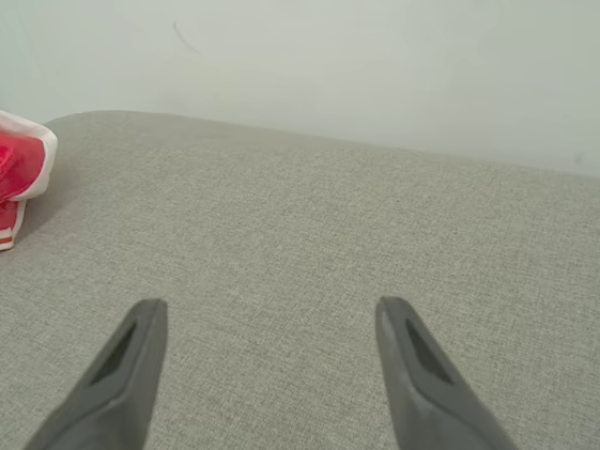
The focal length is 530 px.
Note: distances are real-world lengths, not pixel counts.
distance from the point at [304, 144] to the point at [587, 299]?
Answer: 23.8 cm
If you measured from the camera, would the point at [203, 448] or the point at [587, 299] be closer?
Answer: The point at [203, 448]
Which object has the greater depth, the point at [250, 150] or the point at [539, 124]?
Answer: The point at [539, 124]
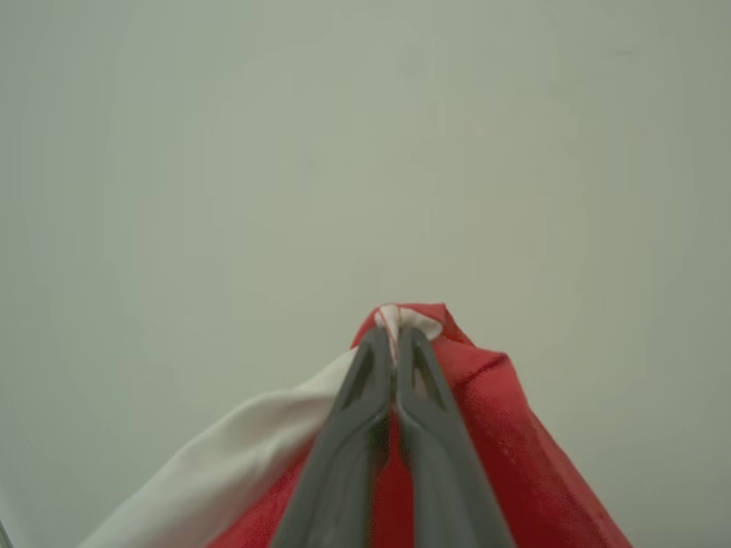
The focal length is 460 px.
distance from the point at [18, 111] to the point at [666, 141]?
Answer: 98.9 cm
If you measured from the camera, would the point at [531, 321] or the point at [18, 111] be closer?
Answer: The point at [531, 321]
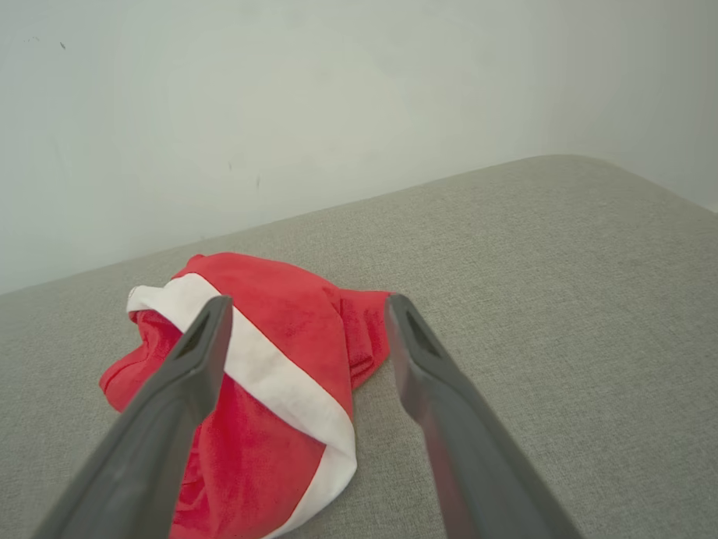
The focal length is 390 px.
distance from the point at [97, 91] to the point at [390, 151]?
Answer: 41.0 cm
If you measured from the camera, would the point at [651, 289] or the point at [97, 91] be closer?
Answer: The point at [651, 289]
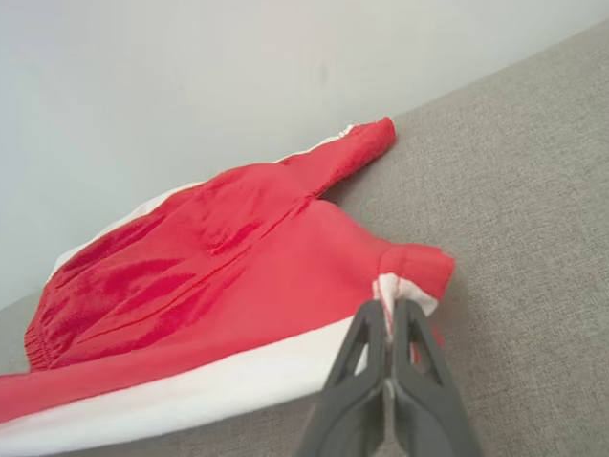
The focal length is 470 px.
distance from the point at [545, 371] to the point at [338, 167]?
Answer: 19.3 cm
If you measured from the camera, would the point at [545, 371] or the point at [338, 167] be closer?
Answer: The point at [545, 371]
